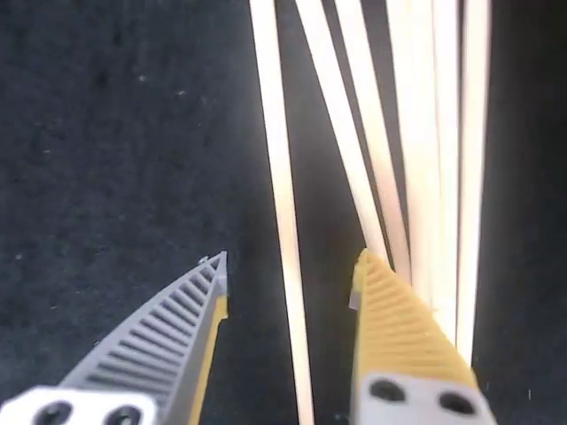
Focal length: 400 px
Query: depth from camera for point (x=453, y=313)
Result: Close to 5.9 inches.
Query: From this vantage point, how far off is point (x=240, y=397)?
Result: About 6.8 inches from the camera.
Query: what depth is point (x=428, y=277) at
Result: Close to 5.6 inches.
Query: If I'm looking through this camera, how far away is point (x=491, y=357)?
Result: About 6.7 inches.
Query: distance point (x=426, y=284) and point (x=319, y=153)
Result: Somewhere around 2.4 inches.
